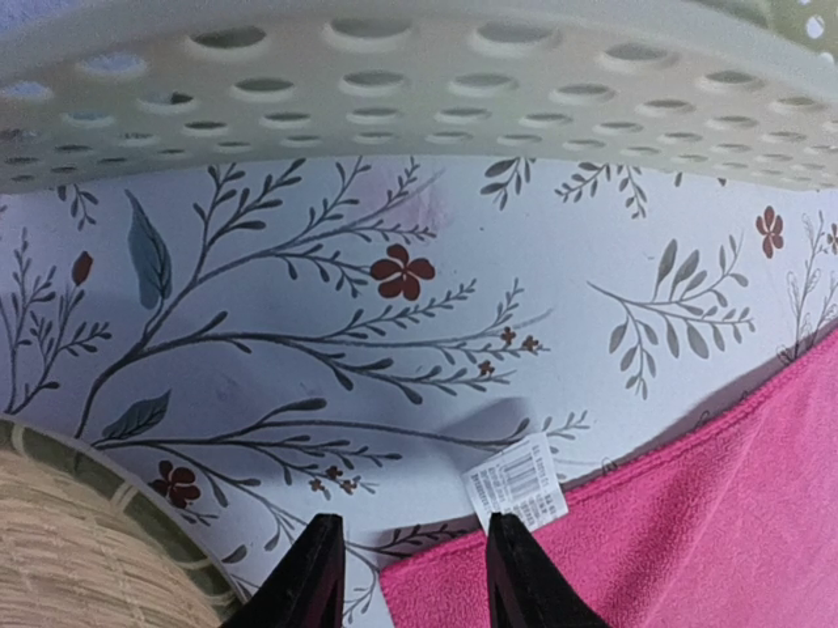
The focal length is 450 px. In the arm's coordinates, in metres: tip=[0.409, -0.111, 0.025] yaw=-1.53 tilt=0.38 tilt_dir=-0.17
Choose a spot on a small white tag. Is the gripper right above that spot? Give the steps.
Small white tag: at (516, 483)
Where the gripper would land: (409, 489)
Offset right in the image ≈ 0.031 m
Offset up in the image ≈ 0.000 m
Image right, in the arm's axes = (cos(yaw), sin(yaw)) = (cos(-1.53), sin(-1.53)) = (0.041, -0.999)
Image up, in the arm's axes = (-sin(yaw), cos(yaw)) = (0.999, 0.041)
Move = offset right × image right + offset up × image up = 0.031 × (0.041, -0.999) + 0.000 × (0.999, 0.041) = (0.001, -0.031) m
Target = tip + move = (0.409, -0.111) + (0.001, -0.031) = (0.410, -0.142) m
Distance to move = √(0.001² + (-0.031)²) = 0.031 m
Lined up (within 0.02 m)? 0.031 ≥ 0.02, so no
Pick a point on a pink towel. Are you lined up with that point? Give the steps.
Pink towel: at (711, 533)
Where the gripper would land: (409, 489)
Offset right in the image ≈ 0.112 m
Offset up in the image ≈ -0.035 m
Image right, in the arm's axes = (cos(yaw), sin(yaw)) = (cos(-1.53), sin(-1.53)) = (0.041, -0.999)
Image up, in the arm's axes = (-sin(yaw), cos(yaw)) = (0.999, 0.041)
Move = offset right × image right + offset up × image up = 0.112 × (0.041, -0.999) + (-0.035) × (0.999, 0.041) = (-0.030, -0.113) m
Target = tip + move = (0.409, -0.111) + (-0.030, -0.113) = (0.379, -0.224) m
Distance to move = √((-0.030)² + (-0.113)²) = 0.117 m
Lined up (within 0.02 m)? 0.117 ≥ 0.02, so no
